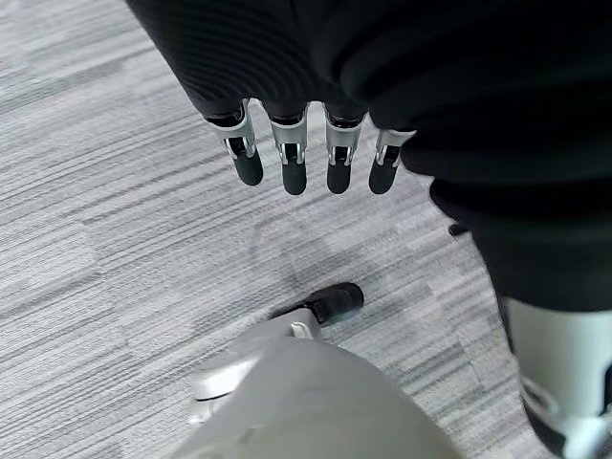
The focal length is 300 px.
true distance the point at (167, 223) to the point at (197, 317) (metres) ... 0.170
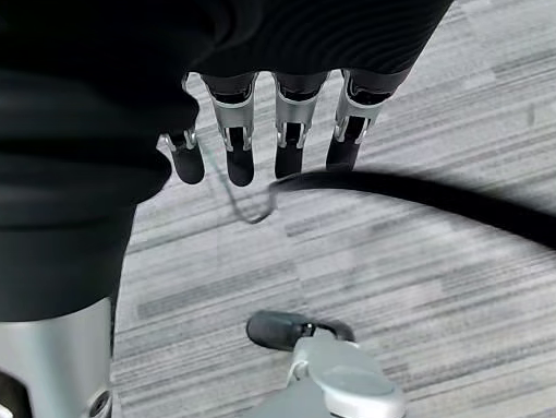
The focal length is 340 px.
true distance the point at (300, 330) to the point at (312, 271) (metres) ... 0.101
